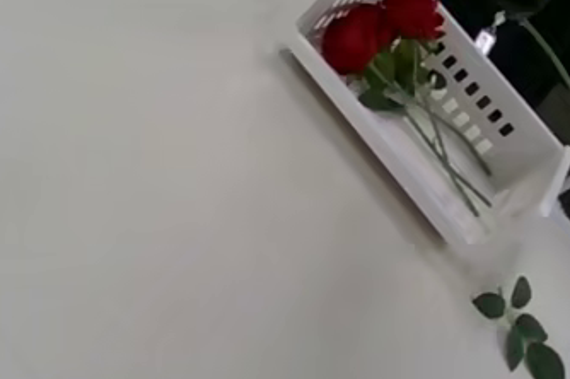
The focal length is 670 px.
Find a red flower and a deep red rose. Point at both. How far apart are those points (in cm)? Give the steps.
Red flower: pixel (418, 11), depth ≈ 84.2 cm
Deep red rose: pixel (354, 41), depth ≈ 81.8 cm
Difference across the image ≈ 9.4 cm
Depth difference = 84.2 - 81.8 = 2.4 cm
Distance = sqrt(difference across the image^2 + depth difference^2) = sqrt(9.4^2 + 2.4^2) = 9.7 cm
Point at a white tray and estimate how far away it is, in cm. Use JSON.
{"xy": [526, 166], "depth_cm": 94.0}
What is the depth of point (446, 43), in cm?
95.0
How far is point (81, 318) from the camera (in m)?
0.430
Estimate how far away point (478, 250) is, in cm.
74.4
